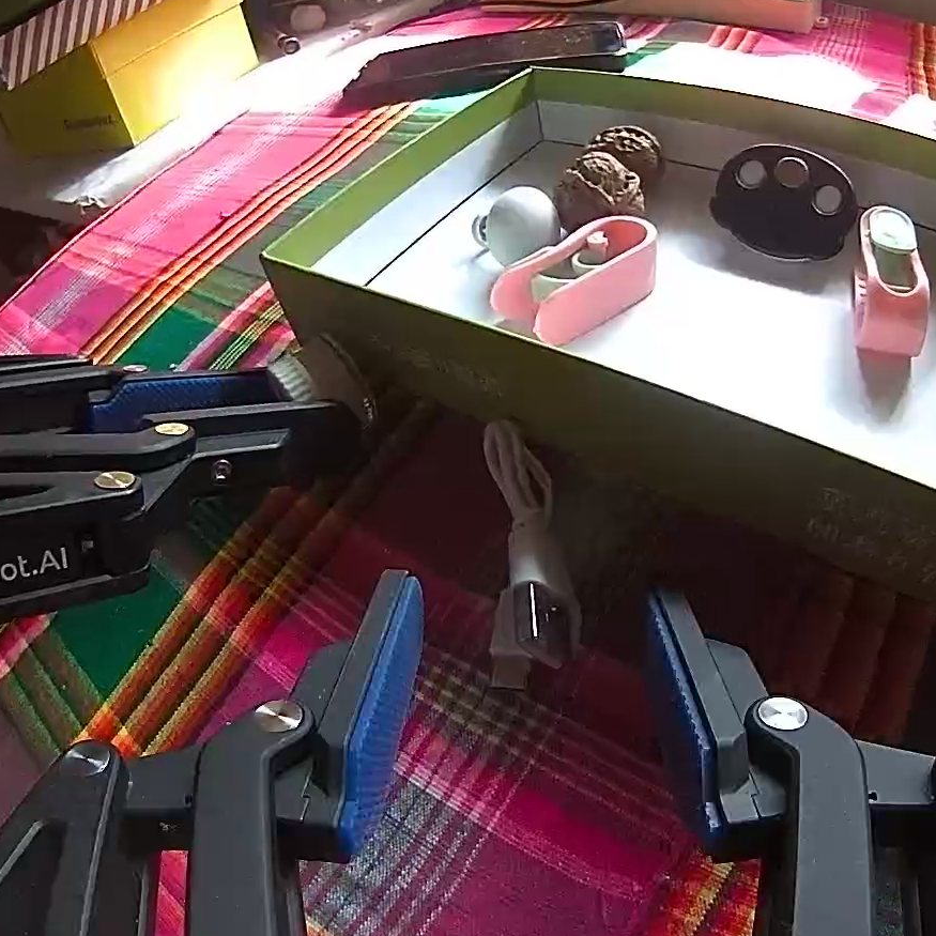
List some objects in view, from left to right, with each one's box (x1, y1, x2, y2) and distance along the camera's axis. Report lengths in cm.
1. black plastic device: [343, 20, 627, 107], 32.1 cm
2. white ball: [473, 186, 562, 265], 18.5 cm
3. white USB cable: [484, 420, 580, 690], 11.5 cm
4. pink plastic clip: [490, 216, 657, 346], 18.8 cm
5. walnut: [554, 151, 645, 233], 18.7 cm
6. walnut: [587, 125, 664, 194], 20.3 cm
7. black oval object: [709, 143, 859, 261], 18.4 cm
8. pink plastic clip: [853, 205, 930, 357], 15.1 cm

